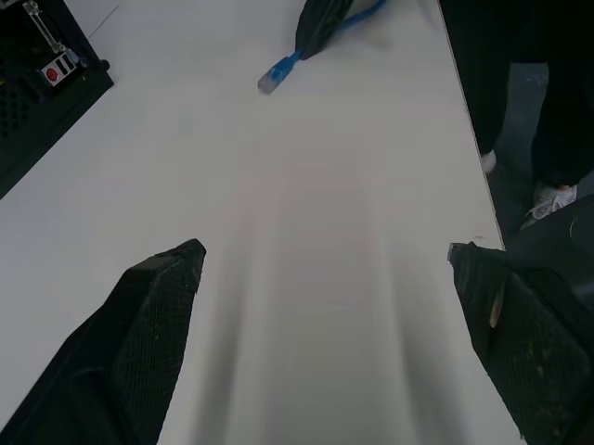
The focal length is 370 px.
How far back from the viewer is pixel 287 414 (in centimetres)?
15.3

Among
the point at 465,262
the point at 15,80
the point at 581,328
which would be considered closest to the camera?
the point at 581,328

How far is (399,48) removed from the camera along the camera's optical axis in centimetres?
30.1

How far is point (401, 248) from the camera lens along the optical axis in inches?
7.58

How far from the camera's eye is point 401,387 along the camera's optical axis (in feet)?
0.504

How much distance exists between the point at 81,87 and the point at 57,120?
37mm

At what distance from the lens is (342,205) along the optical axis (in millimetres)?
215

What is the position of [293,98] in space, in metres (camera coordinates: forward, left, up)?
(0.279, 0.003, 0.097)

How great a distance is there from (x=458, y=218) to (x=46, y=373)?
0.636 feet

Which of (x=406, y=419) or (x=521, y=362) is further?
(x=406, y=419)

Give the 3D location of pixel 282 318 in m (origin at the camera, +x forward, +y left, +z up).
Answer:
(0.178, 0.007, -0.046)

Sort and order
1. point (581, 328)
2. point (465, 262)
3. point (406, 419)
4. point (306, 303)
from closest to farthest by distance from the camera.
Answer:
point (581, 328) → point (465, 262) → point (406, 419) → point (306, 303)

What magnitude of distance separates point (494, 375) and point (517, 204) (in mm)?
1012

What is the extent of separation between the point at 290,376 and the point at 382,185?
0.121 meters

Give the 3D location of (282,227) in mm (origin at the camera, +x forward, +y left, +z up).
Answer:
(210, 9, -1)

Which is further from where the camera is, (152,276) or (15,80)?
(15,80)

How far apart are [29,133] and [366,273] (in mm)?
268

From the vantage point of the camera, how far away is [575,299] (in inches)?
2.65

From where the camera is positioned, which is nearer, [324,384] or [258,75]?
[324,384]

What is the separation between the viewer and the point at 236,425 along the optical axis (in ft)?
0.502

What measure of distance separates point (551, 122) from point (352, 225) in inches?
34.18

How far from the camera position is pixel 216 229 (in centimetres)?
21.5

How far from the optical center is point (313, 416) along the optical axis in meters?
0.151
